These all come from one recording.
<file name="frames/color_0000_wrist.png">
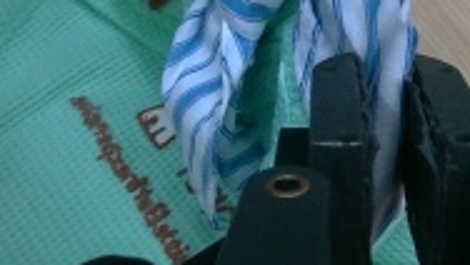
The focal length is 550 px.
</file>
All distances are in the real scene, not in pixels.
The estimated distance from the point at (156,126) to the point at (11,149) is 46 millimetres.
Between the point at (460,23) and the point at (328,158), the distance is 179 millimetres.
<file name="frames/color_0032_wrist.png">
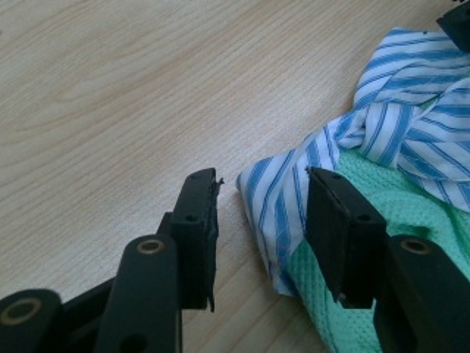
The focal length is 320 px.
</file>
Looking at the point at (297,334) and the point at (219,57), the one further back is the point at (219,57).
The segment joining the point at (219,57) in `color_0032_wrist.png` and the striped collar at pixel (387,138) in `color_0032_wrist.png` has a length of 87 millimetres.
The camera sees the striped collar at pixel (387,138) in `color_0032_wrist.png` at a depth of 124 millimetres.
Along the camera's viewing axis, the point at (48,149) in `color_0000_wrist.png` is 194 millimetres out.
